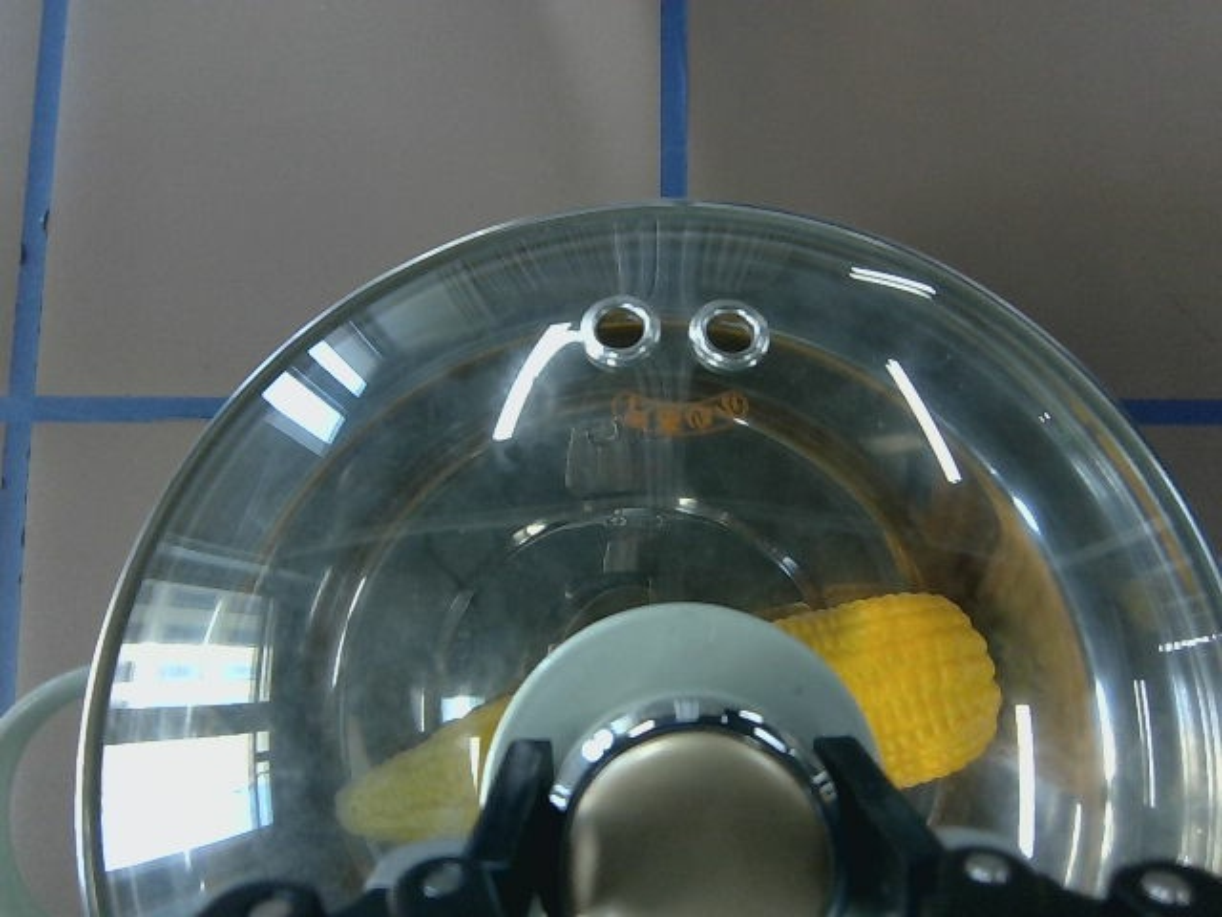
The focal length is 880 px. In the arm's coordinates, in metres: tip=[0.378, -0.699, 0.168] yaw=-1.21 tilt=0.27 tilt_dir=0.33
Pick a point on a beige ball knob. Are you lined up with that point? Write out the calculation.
Beige ball knob: at (688, 812)
Where the gripper would land: (682, 784)
Error right in the picture ≈ -0.001 m
Error up in the picture ≈ 0.003 m
Picture right, in the arm's axes = (cos(yaw), sin(yaw)) = (cos(-1.21), sin(-1.21)) = (0.353, -0.936)
Picture up, in the arm's axes = (-sin(yaw), cos(yaw)) = (0.936, 0.353)
Move = error right × picture right + error up × picture up = -0.001 × (0.353, -0.936) + 0.003 × (0.936, 0.353) = (0.002, 0.002) m
New position = tip + move = (0.378, -0.699) + (0.002, 0.002) = (0.380, -0.697) m
Distance to move = √(0.002² + 0.002²) = 0.003 m
Lined up (within 0.02 m)? 0.003 < 0.02, so yes
